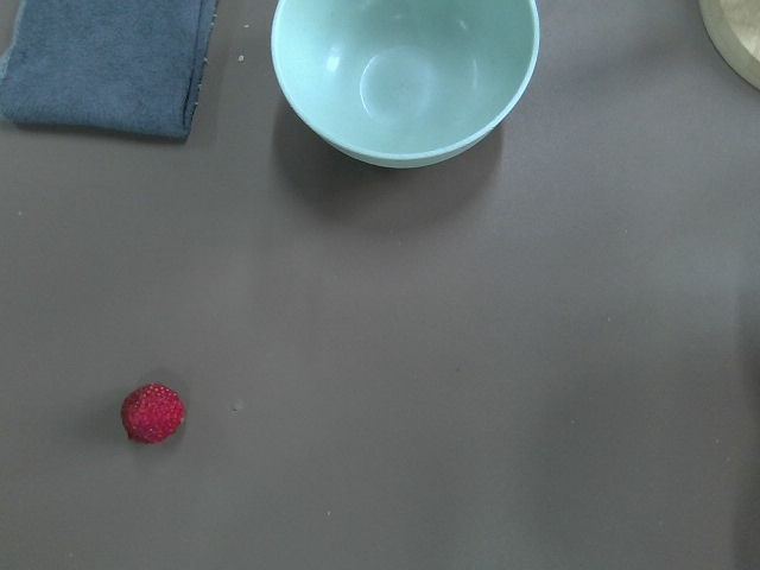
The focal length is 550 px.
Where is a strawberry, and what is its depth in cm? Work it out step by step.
Position in the image: (154, 409)
Edge pixels: (140, 389), (164, 437)
Size in pixels = sqrt((164 - 140)^2 + (437 - 389)^2) = 54 px
Physical size ≈ 2.9 cm
Distance from the camera = focal length * physical size / size in pixels = 550 * 2.9 / 54 = 29.5 cm
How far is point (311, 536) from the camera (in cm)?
29.4
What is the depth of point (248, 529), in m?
0.30
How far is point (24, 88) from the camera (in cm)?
33.0
